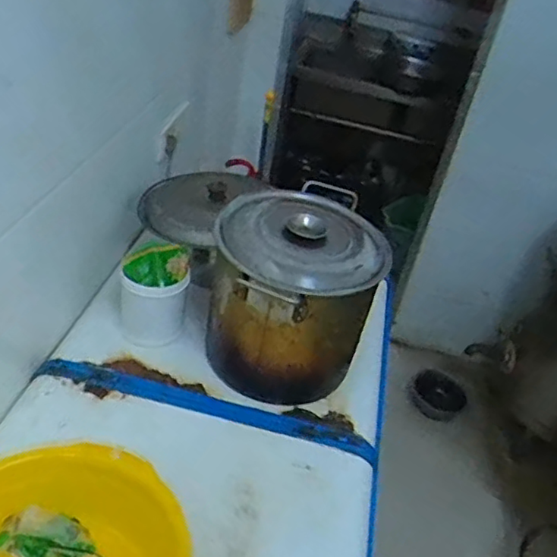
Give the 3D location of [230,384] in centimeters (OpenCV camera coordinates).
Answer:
(-7.9, 17.3, 98.9)

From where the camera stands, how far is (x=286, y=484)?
86.8 cm

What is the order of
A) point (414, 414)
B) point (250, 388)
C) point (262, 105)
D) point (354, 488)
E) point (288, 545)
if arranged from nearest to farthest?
point (288, 545)
point (354, 488)
point (250, 388)
point (262, 105)
point (414, 414)

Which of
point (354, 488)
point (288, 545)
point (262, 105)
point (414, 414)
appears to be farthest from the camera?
point (414, 414)

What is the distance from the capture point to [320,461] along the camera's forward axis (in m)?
0.906

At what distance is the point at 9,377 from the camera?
94.4cm

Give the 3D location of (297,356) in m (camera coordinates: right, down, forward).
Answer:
(0.028, 0.118, 0.912)

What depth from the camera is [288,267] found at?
87.4 centimetres

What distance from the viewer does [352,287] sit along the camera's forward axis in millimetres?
849

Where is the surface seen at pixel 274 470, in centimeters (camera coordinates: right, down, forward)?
(-0.6, 28.0, 87.7)

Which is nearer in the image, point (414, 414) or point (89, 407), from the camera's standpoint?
point (89, 407)

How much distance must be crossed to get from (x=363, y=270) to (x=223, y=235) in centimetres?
22.6

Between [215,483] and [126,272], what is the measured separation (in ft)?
1.153

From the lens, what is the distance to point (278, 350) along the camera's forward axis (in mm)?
907

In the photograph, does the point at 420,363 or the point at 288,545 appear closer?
the point at 288,545

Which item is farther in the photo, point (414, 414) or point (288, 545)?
point (414, 414)

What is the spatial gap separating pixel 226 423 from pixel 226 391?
6.9 cm

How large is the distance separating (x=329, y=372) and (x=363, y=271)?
0.167m

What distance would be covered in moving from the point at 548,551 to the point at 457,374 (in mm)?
745

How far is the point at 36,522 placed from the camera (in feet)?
2.260

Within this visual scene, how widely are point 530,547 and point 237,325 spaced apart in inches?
51.66

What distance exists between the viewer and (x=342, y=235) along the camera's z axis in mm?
969

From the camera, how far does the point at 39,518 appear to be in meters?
0.691
